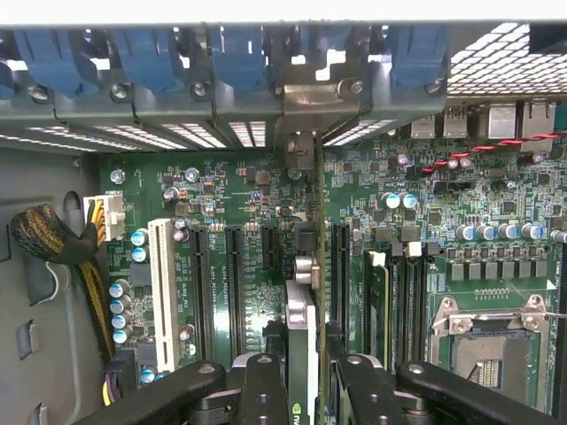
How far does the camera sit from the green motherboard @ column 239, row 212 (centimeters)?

20.4 centimeters

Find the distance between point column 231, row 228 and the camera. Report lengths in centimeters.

20.2 centimeters

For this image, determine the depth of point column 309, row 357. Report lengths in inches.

5.5 inches

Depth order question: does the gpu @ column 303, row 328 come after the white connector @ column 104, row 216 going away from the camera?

Nope

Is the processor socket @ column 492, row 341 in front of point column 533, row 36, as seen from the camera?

Nope

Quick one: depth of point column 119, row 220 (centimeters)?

19.1 centimeters

